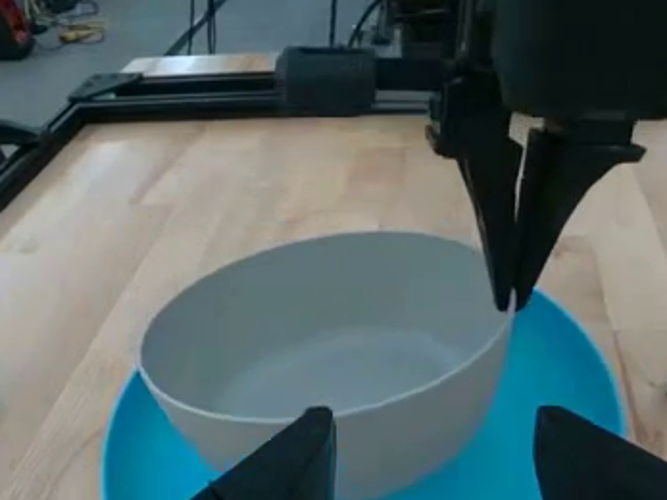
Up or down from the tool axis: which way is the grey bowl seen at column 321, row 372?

You'd move down.

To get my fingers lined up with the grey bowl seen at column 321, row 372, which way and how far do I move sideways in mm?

It comes to 44 mm to the left.

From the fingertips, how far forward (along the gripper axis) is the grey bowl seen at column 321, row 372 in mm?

211 mm from the fingertips.

